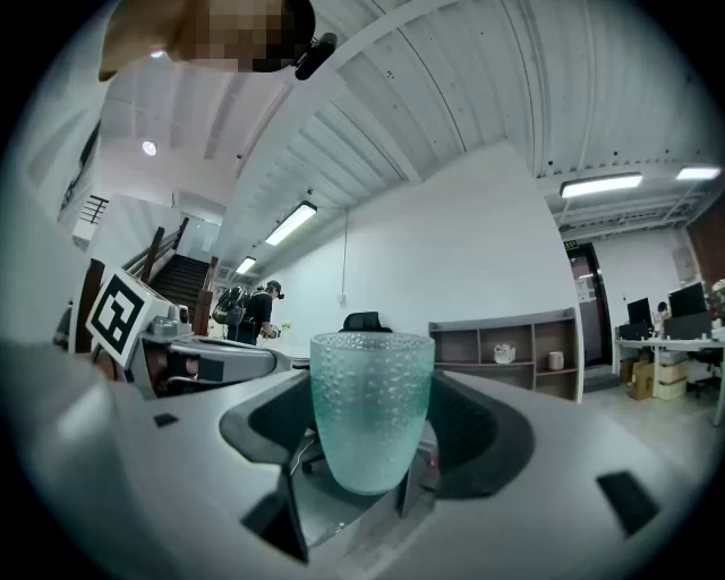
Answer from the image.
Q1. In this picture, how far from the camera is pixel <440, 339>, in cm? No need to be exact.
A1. Approx. 112 cm

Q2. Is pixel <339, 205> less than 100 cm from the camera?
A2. No

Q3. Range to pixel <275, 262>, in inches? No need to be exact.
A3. Approx. 146 in

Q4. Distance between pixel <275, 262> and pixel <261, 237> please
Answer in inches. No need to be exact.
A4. Approx. 36 in

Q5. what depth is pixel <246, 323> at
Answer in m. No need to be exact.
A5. Approx. 1.61 m

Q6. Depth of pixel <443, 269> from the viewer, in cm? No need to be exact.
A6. Approx. 122 cm

